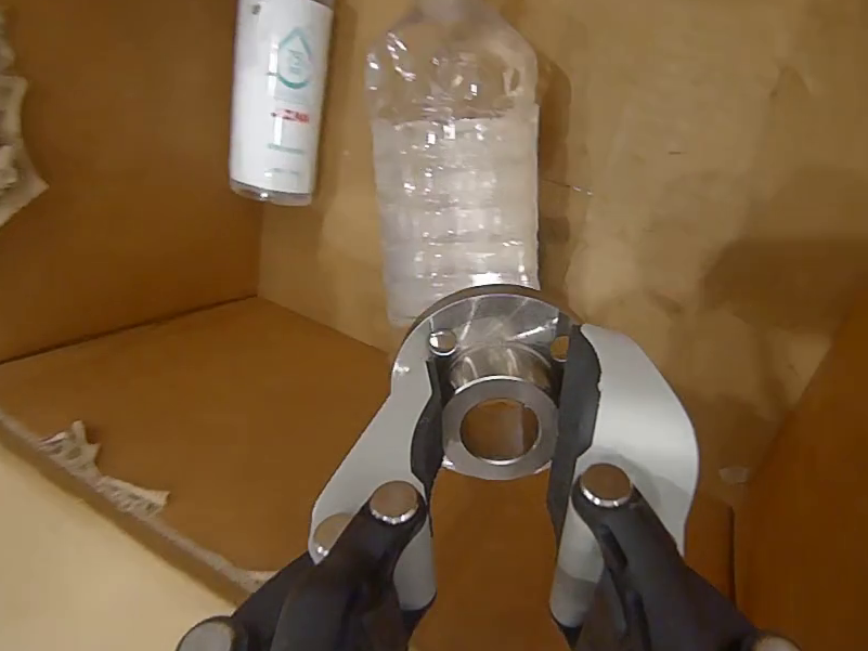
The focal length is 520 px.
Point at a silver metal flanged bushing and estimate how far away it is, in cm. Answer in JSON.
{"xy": [492, 430], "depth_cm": 14.1}
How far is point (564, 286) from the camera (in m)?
0.238
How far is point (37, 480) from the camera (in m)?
0.154
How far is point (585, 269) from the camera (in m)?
0.231
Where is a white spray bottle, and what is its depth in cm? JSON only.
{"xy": [281, 92], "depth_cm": 22.8}
